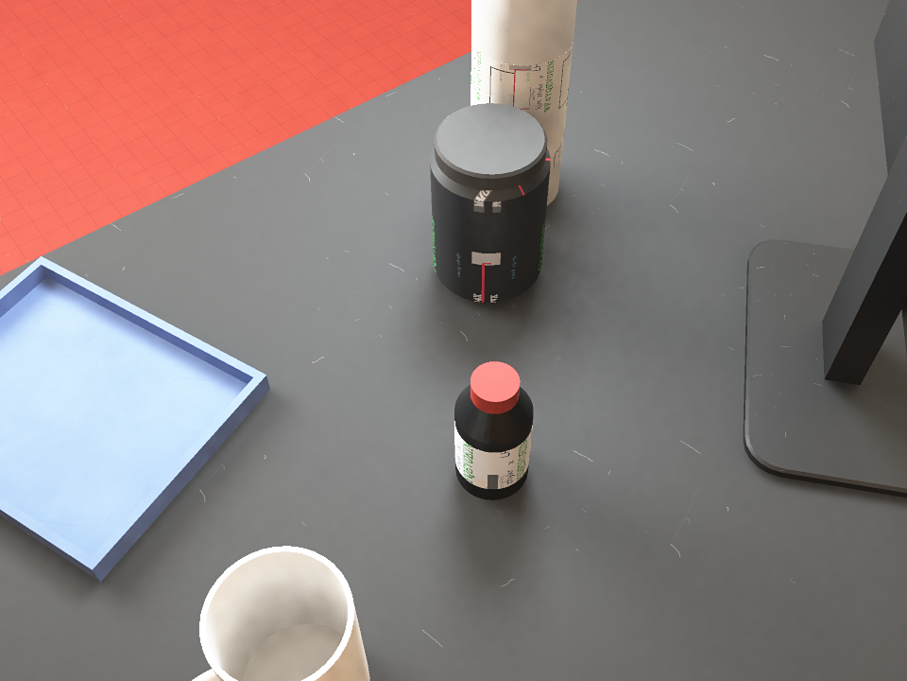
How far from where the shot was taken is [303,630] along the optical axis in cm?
59.8

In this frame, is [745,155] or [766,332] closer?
[766,332]

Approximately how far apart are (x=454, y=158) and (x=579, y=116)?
0.887ft

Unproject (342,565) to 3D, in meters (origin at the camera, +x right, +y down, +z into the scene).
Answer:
(-0.071, 0.144, 0.628)

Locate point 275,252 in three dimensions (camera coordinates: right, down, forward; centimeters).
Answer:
(-14.6, -7.2, 79.9)

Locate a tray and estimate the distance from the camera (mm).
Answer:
(104,413), 699 mm

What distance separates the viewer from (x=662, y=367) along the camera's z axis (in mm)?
722

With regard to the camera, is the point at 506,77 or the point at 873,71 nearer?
the point at 506,77

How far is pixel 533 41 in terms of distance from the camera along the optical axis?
0.688m

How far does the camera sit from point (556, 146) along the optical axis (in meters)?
0.781

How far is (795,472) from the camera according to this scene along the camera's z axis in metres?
0.656

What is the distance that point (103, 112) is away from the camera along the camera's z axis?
198.8 cm

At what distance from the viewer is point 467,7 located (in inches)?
86.67

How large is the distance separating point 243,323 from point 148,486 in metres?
0.150

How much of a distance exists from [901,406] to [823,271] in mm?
130

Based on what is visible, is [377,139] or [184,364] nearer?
[184,364]

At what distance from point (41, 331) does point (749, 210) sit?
578 millimetres

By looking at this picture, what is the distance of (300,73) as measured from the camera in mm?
2059
